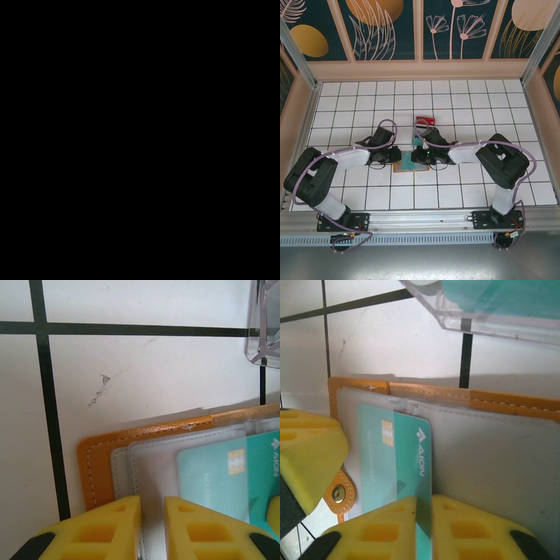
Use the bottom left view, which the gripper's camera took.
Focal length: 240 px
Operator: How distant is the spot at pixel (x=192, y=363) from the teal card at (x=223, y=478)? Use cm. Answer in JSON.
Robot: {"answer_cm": 5.2}
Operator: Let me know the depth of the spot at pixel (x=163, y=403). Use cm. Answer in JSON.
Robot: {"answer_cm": 9.9}
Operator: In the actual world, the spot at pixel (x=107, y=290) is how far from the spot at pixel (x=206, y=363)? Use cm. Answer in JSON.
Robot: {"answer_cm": 5.0}
